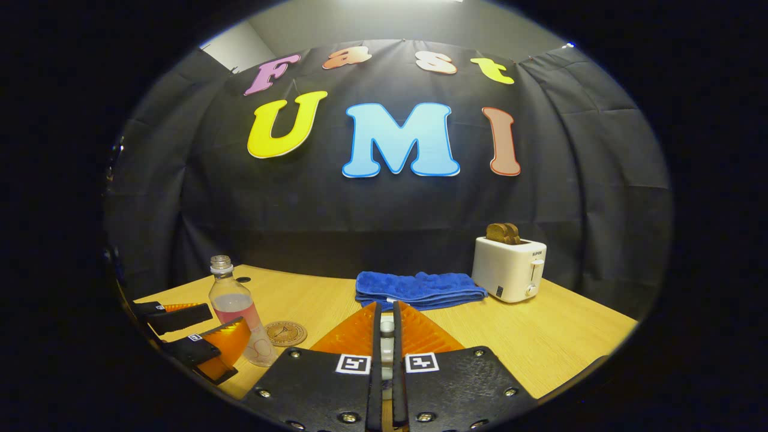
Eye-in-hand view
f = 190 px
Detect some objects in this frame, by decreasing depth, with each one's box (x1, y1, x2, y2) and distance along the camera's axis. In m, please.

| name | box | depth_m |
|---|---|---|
| brown letter I | [482, 107, 521, 176] | 0.580 |
| blue letter M | [342, 103, 460, 178] | 0.574 |
| yellow letter U | [247, 91, 328, 158] | 0.546 |
| blue towel | [355, 271, 488, 311] | 0.448 |
| white toaster | [472, 237, 547, 303] | 0.360 |
| round wooden coaster | [265, 321, 307, 347] | 0.255 |

